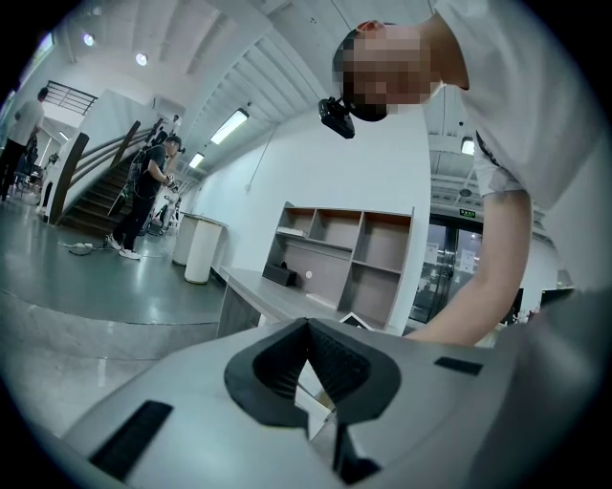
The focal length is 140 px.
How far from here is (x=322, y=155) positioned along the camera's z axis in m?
1.19

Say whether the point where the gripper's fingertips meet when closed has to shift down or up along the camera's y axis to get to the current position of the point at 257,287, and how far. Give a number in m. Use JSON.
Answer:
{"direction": "down", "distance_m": 0.161}

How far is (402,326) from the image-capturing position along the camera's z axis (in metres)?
0.60

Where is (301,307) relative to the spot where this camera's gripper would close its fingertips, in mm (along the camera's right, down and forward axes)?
(-20, 225, 516)

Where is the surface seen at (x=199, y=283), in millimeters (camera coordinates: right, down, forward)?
(-1251, 444, 1467)

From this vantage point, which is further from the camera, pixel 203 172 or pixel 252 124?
pixel 203 172

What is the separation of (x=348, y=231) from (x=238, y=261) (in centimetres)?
126.9

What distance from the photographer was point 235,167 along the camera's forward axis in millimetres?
2430

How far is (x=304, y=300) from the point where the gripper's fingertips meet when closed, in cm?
67.2

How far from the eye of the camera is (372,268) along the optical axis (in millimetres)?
755

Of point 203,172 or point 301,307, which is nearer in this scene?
point 301,307

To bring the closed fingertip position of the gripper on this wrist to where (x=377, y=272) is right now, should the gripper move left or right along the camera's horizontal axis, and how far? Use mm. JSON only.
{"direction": "right", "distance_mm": 394}

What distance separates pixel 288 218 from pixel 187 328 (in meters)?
1.09

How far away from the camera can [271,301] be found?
1.897 ft

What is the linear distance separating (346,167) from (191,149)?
178.68 inches

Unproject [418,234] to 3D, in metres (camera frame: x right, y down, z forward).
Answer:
(0.617, -0.063, 0.661)

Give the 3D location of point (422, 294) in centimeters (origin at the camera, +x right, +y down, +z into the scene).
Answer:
(246.9, 102.4, 244.2)

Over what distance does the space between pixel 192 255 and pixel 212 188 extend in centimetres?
241.3

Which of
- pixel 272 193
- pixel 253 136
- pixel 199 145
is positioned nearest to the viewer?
pixel 272 193

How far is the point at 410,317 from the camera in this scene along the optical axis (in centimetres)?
246.1

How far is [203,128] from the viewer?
2173mm

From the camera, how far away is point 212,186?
10.124 feet

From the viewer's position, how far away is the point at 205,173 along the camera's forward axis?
4.01 m

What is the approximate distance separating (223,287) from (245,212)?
3.295 feet

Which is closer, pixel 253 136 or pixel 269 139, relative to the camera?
pixel 269 139

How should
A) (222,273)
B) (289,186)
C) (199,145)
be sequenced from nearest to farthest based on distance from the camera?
(289,186)
(222,273)
(199,145)

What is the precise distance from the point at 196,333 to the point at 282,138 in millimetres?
2344
